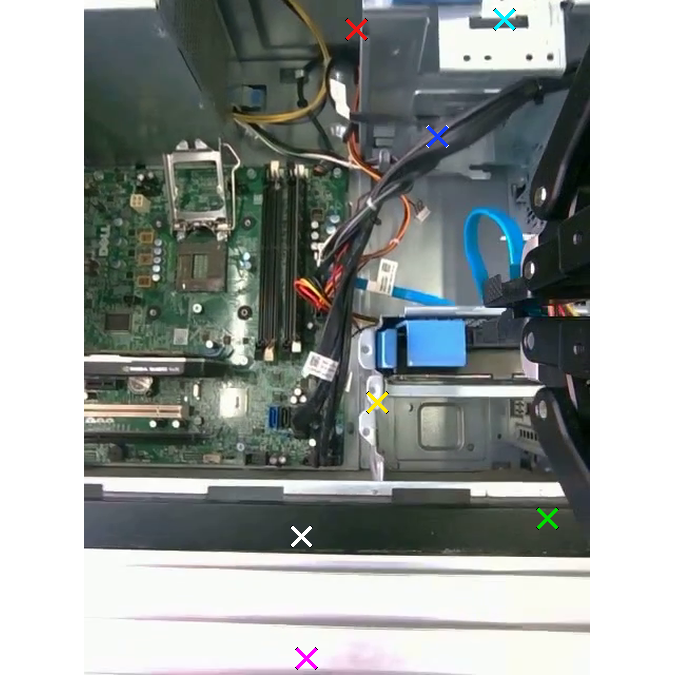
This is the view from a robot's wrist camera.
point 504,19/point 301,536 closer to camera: Point 301,536.
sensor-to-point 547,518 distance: 6.4 inches.
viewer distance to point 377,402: 7.3 inches.
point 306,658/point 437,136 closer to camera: Point 437,136.
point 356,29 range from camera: 13.2 inches.
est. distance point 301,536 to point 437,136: 9.2 inches.
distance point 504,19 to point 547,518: 9.0 inches.
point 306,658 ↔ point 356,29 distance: 19.7 inches.
